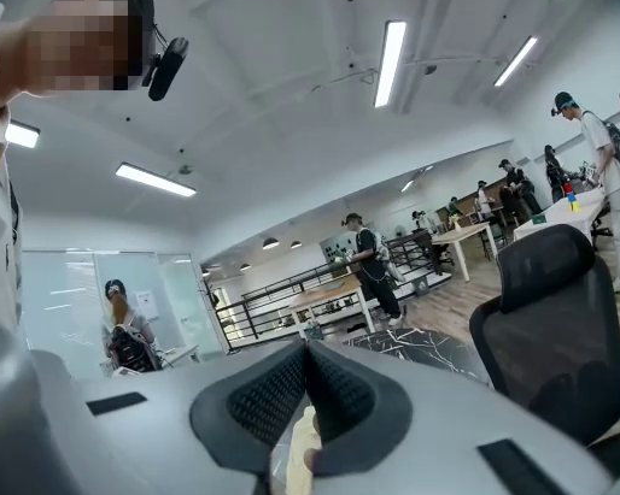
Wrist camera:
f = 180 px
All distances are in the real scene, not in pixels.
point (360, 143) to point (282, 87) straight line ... 6.1 feet
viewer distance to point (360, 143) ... 11.2 feet
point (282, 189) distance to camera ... 11.7 feet
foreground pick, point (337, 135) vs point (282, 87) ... Point (282, 87)
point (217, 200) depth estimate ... 12.2 feet
